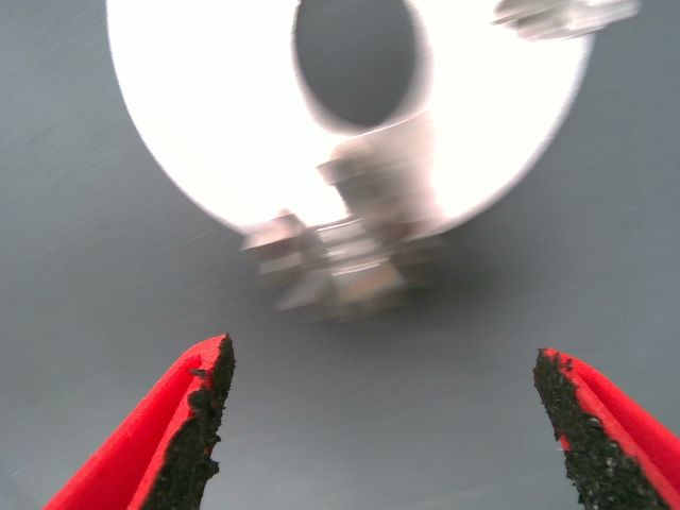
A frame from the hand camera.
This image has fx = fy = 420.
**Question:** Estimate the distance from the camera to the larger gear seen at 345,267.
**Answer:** Maybe 16.9 centimeters.

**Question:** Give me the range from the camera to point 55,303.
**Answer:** The camera is 16.5 centimeters from point 55,303.

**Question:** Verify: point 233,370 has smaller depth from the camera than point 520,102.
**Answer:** Yes.

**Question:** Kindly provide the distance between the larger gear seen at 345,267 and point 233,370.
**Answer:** Roughly 8.3 centimeters.

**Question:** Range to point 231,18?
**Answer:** About 12.6 centimeters from the camera.

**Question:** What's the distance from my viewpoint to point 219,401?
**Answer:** Roughly 8.3 centimeters from the viewpoint.

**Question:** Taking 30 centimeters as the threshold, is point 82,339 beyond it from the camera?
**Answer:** No.

